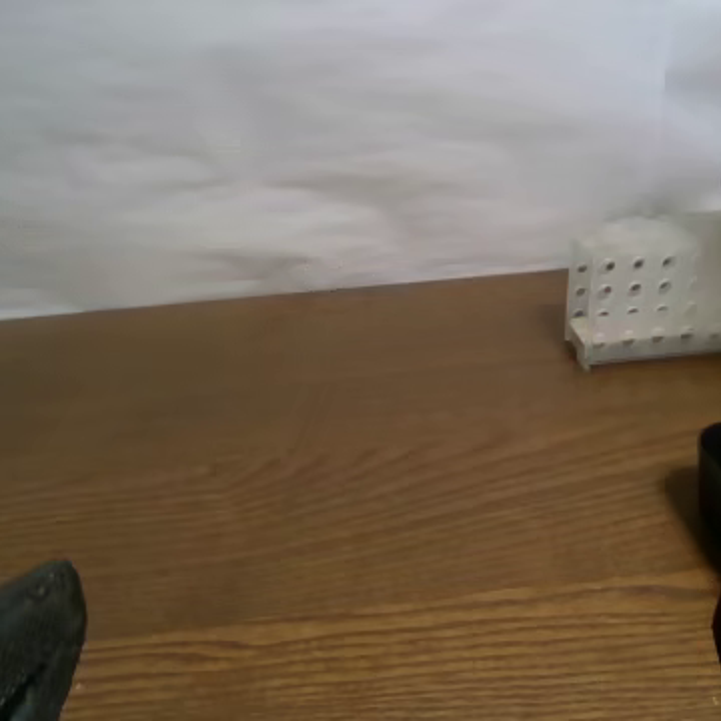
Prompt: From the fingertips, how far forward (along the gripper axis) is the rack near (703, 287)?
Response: About 38 cm, forward only.

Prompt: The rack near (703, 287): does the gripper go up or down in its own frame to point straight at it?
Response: The gripper should go down.

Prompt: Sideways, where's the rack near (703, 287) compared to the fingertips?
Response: Should be 20 cm to the right.

